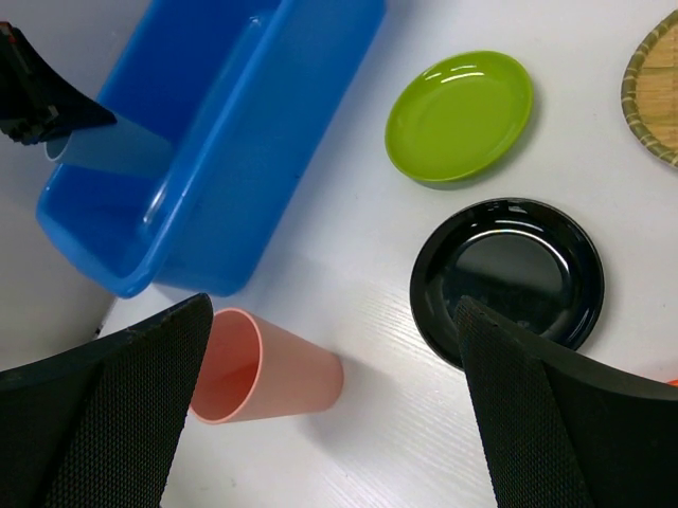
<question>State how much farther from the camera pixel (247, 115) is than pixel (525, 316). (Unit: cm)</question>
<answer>9.4 cm.</answer>
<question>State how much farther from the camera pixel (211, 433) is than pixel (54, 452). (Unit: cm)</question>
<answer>39.3 cm.</answer>
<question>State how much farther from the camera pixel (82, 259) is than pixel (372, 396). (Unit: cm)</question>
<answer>8.2 cm.</answer>
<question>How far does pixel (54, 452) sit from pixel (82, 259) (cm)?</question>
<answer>45.8 cm.</answer>
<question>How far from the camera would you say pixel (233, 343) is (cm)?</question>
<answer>35.6 cm.</answer>
